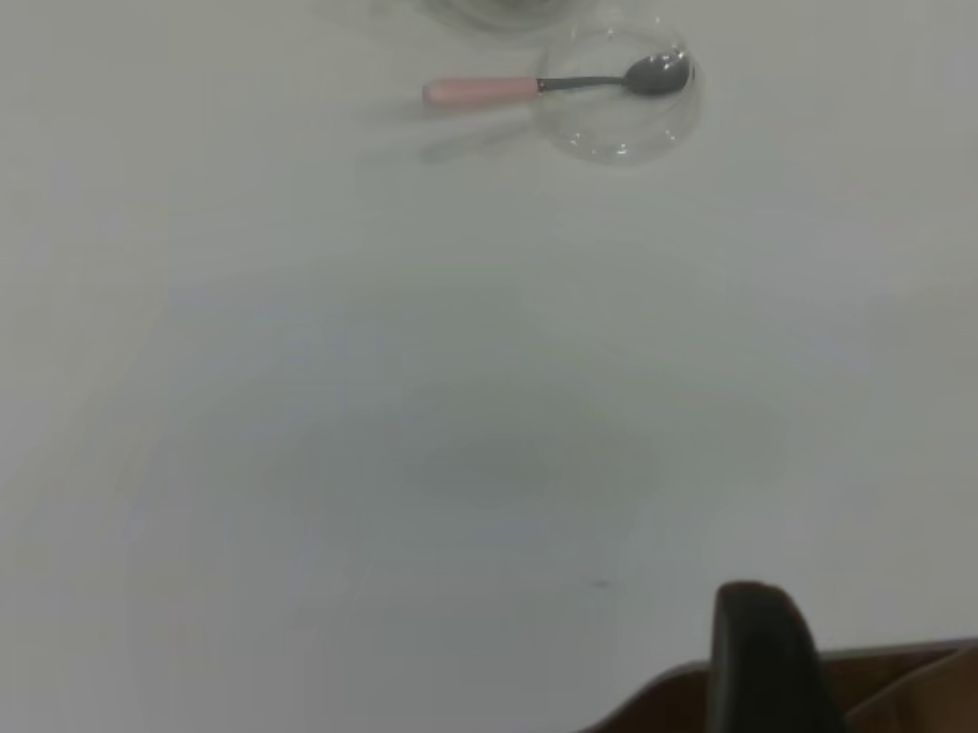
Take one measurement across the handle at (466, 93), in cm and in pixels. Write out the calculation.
Actual size ≈ 5.8 cm
Edges: (424, 94), (538, 92)
Size in pixels = sqrt((538 - 424)^2 + (94 - 92)^2) = 114 px
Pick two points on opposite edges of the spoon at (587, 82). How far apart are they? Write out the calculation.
Actual size ≈ 13.7 cm
Edges: (429, 102), (690, 70)
Size in pixels = sqrt((690 - 429)^2 + (102 - 70)^2) = 263 px
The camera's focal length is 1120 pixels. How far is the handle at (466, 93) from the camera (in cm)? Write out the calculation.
Depth = focal length * actual size / size in pixels = 1120 * 5.8 / 114 = 57.0 cm
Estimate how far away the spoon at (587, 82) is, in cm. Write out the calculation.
Depth = focal length * actual size / size in pixels = 1120 * 13.7 / 263 = 58.3 cm
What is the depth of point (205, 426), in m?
0.505
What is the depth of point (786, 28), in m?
0.600
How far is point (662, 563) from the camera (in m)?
0.481
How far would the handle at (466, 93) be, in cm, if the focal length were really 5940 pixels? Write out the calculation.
Depth = focal length * actual size / size in pixels = 5940 * 5.8 / 114 = 302.2 cm
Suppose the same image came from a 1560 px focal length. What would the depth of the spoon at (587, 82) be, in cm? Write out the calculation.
Depth = focal length * actual size / size in pixels = 1560 * 13.7 / 263 = 81.3 cm
